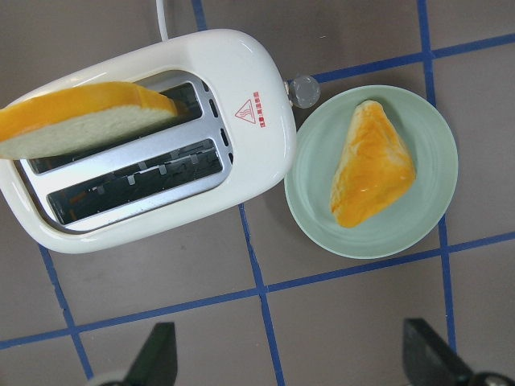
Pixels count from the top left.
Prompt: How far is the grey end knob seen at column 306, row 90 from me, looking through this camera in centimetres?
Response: Roughly 28.6 cm.

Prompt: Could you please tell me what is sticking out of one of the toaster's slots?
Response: A slice of bread with a yellow-orange crust is sticking out of one of the toaster's slots.

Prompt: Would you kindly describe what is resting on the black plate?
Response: The plate is actually pale green rather than black, and a golden, roughly triangular piece of food is resting on it.

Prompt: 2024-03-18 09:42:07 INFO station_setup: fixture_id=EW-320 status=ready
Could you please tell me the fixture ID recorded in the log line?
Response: The fixture ID recorded in the log line is EW-320.

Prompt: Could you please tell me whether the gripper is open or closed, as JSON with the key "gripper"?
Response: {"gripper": "open"}

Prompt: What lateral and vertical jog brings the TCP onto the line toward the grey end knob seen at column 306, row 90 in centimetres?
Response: The move is 2.4 cm to the right and 12.1 cm up.

